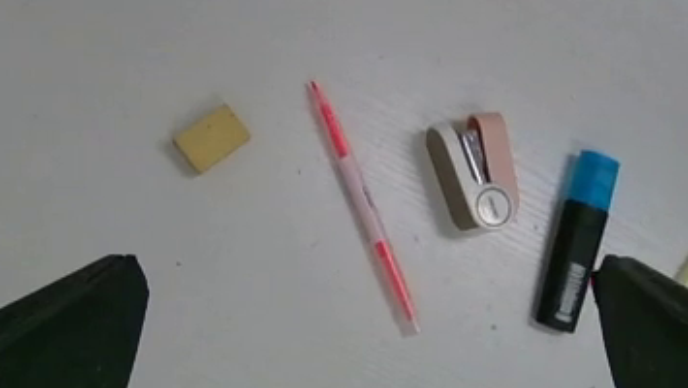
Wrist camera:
Which way is the tan eraser from the fingertips, left or right, and how far?

Should be 0.087 meters left.

Relative to my fingertips, how far to the side is the blue-capped marker?

From here, 0.106 meters right.

If we only count the gripper's forward direction, how far is the tan eraser from the fingertips?

0.177 meters forward.

Determine if the pink pen is positioned left of the end effector. Answer yes or no.

Yes

So how far away from us is the pink pen in this picture?

Roughly 0.406 meters.

